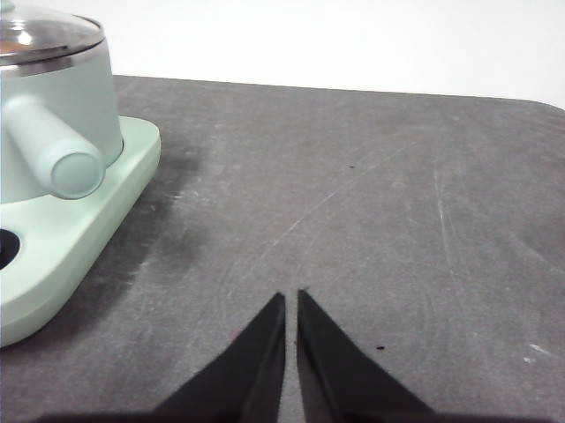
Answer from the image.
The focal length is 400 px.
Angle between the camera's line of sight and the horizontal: 34°
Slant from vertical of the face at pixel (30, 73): 11°
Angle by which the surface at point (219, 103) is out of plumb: 90°
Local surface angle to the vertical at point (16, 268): 87°
